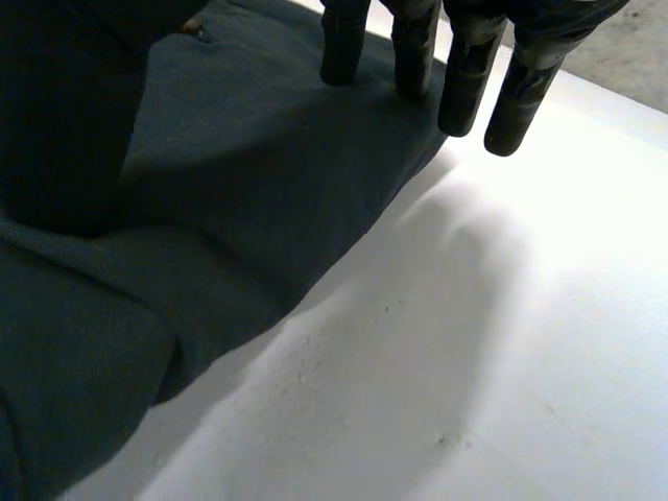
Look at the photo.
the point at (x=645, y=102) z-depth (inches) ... 19
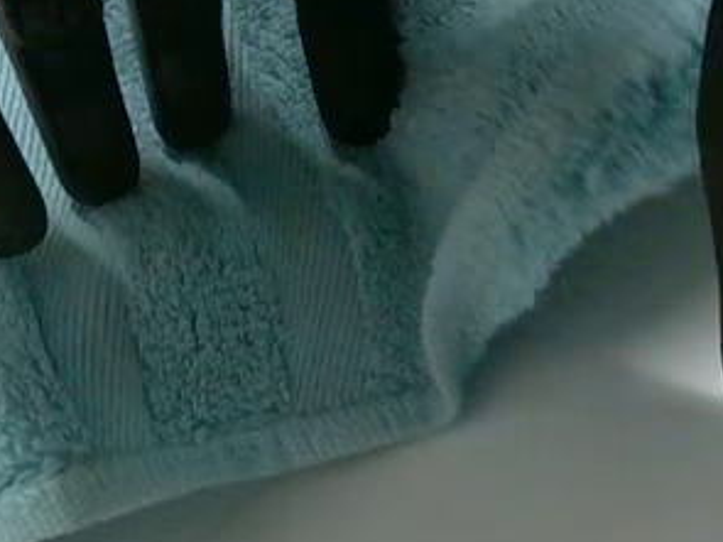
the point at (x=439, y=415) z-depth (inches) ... 6
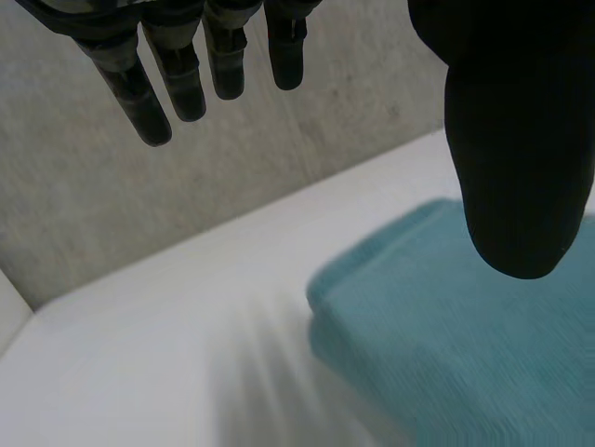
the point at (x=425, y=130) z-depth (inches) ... 31
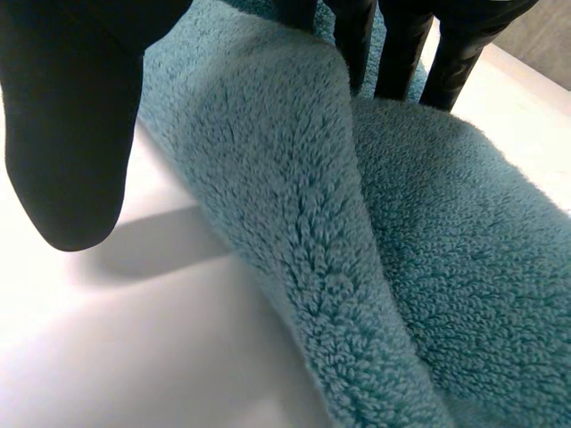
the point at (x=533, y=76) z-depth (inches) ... 21
